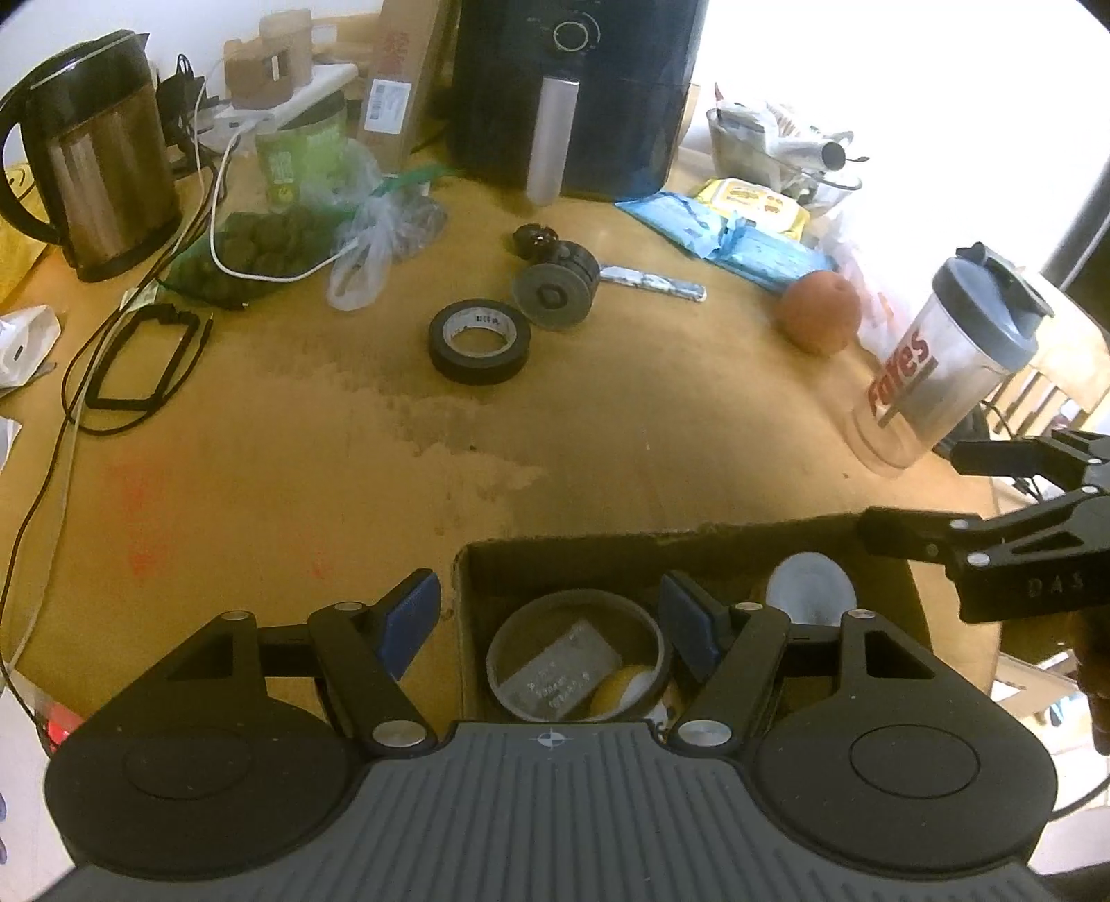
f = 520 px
### Let's figure out how wide the black tape roll at pixel column 468, row 368 is. Reply in plain English.
That'd be about 7.0 cm.

### Say the depth of the cardboard box at pixel column 410, row 41. Reply in plain English.
Depth: 35.2 cm.

